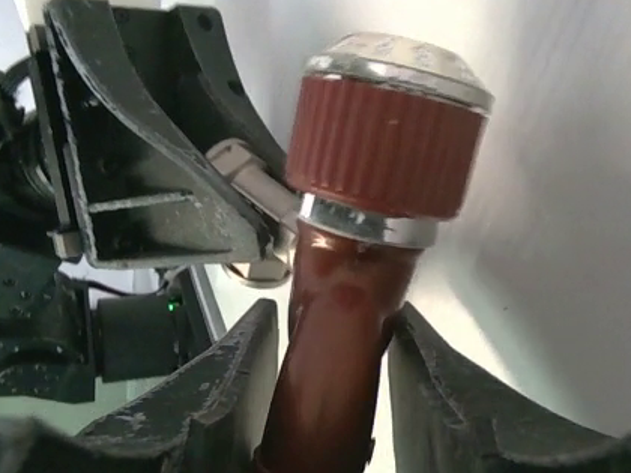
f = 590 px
1. What is the depth value of the knob seen at column 383, row 137?
around 10.0 centimetres
2. How far into the scene is point column 481, row 371, counting from the camera?
around 9.7 centimetres
3. What is the direct line distance between point column 41, row 207 and the knob seen at column 383, row 137?
around 26.0 centimetres
4. What depth does the camera see point column 235, row 341 at?
around 11.2 centimetres
5. the depth at point column 555, row 218?
around 12.5 centimetres
6. Is the camera more than 6 centimetres away from point column 364, row 376? (Y/N)
Y
